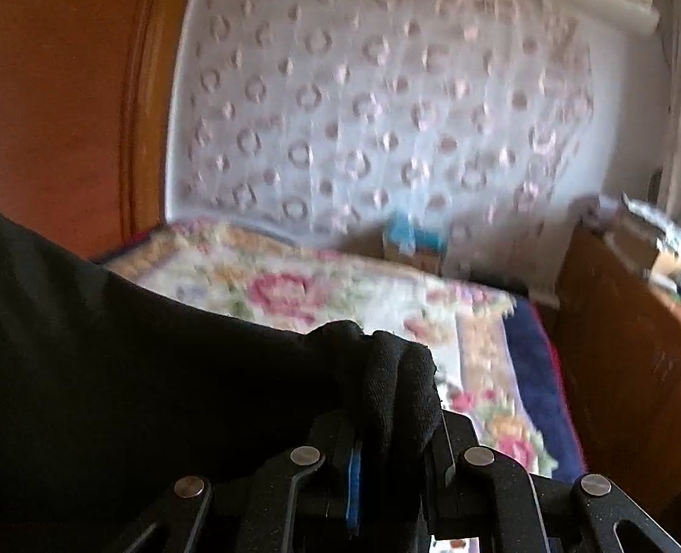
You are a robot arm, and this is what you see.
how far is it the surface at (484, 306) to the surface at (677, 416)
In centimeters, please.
77.2 cm
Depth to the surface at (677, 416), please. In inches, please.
31.0 in
